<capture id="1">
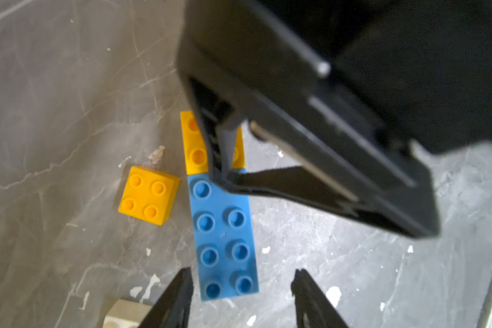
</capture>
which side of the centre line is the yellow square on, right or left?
Left.
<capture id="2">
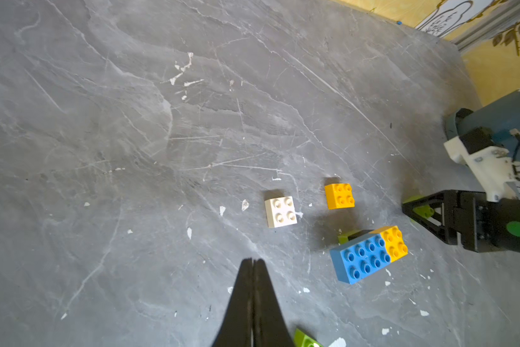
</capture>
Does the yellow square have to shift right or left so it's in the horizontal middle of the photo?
Left.
